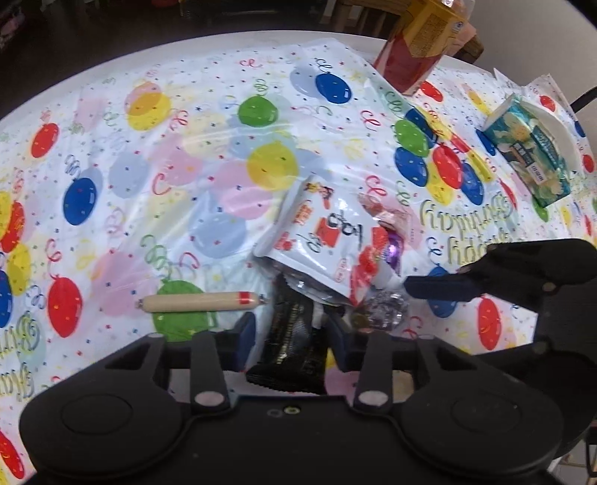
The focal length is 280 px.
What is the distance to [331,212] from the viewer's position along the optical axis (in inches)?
7.35

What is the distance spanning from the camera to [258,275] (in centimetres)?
19.5

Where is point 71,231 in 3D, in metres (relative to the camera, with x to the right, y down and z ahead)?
(-0.181, -0.018, 0.173)

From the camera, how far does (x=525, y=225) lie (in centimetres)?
27.8

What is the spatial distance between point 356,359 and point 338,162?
7.14 inches

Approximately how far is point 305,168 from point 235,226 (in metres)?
0.078

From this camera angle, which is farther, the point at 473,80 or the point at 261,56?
the point at 473,80

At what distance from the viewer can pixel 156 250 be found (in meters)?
0.184

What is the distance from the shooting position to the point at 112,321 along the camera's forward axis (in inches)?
6.46

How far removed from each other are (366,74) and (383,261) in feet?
0.752

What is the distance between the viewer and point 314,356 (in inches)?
5.91

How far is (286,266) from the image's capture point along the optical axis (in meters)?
0.172

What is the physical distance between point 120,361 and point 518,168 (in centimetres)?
47.9

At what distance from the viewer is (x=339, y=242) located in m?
0.183

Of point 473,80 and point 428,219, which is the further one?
point 473,80

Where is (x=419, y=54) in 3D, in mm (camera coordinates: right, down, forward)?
(140, -221, 226)

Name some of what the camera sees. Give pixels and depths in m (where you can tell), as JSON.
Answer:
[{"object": "balloon-print tablecloth", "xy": [179, 157], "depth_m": 0.208}, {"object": "black packet", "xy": [291, 347], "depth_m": 0.150}, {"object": "wrapped sausage stick", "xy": [202, 301], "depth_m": 0.176}, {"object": "teal box", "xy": [530, 149]}, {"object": "white strawberry snack bag", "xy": [321, 239], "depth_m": 0.180}]
